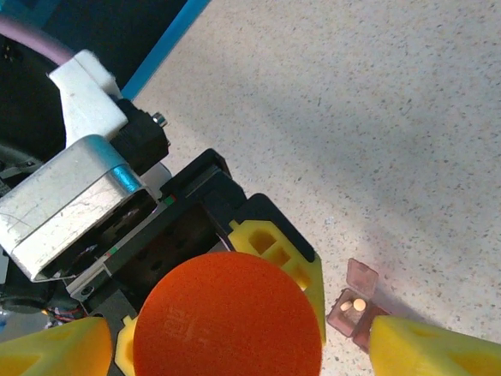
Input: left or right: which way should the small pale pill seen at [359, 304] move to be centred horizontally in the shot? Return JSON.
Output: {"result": "left"}
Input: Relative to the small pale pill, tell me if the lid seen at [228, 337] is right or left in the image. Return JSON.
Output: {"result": "left"}
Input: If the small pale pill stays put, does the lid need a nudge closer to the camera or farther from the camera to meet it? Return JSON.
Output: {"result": "farther"}
